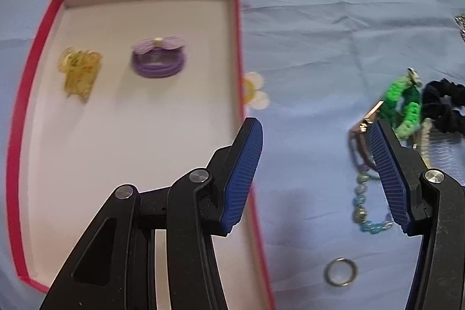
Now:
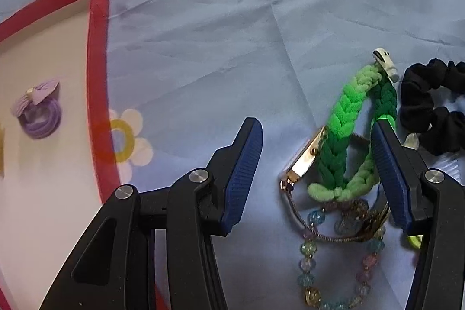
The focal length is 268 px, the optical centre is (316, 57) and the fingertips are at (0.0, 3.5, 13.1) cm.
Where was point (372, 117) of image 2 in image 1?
[405, 105]
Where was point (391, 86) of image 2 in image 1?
[416, 90]
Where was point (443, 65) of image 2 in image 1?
[448, 83]
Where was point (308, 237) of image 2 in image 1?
[363, 170]
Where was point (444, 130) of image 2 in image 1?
[448, 118]
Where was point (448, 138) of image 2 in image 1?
[451, 122]
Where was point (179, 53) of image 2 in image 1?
[291, 45]
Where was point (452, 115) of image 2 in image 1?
[453, 111]
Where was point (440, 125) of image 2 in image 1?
[446, 116]
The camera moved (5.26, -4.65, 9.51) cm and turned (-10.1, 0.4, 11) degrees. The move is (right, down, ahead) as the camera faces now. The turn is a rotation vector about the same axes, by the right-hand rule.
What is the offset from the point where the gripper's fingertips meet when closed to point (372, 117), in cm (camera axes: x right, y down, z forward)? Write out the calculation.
In image 1: (405, 105)
Lens distortion: small
With the camera's turn undone = (405, 105) rotated by (10.1, -0.4, -11) degrees = (405, 40)
Disparity in y = 40 - 117 = -77 px
Pixels from centre = 40 - 57 = -17 px
Depth = (focal length * move down - pixels from centre * move ahead) / disparity = (268 * (-4.65) - (-17) * 9.51) / (-77) = (-1246.2 - (-161.67)) / (-77) = -1084.53 / (-77) = 14.1 cm
Right of the camera ~ 3.1 cm
Down from the camera ~ 3.3 cm
From the fingertips = (right, down, depth) - fingertips = (3.1, 3.3, 14.1) - (0.0, 3.5, 13.1) = (3.1, -0.2, 1.0) cm
Would the fingertips close on that exact spot? maybe
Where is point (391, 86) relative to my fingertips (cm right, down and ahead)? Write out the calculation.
In image 1: (416, 90)
Lens distortion: small
With the camera's turn undone = (416, 90) rotated by (10.1, -0.4, -11) degrees = (414, 23)
Disparity in y = 23 - 86 = -63 px
Pixels from centre = 23 - 57 = -34 px
Depth = (focal length * move down - pixels from centre * move ahead) / disparity = (268 * (-4.65) - (-34) * 9.51) / (-63) = (-1246.2 - (-323.34)) / (-63) = -922.86 / (-63) = 14.6 cm
Right of the camera = (x - centre x) * depth / focal length = (391 - 316) * 14.6 / 268 = 4.1 cm
Down from the camera = (y - centre y) * depth / focal length = (86 - 57) * 14.6 / 268 = 1.6 cm
From the fingertips = (right, down, depth) - fingertips = (4.1, 1.6, 14.6) - (0.0, 3.5, 13.1) = (4.1, -1.9, 1.5) cm
Would the fingertips close on that exact spot? no
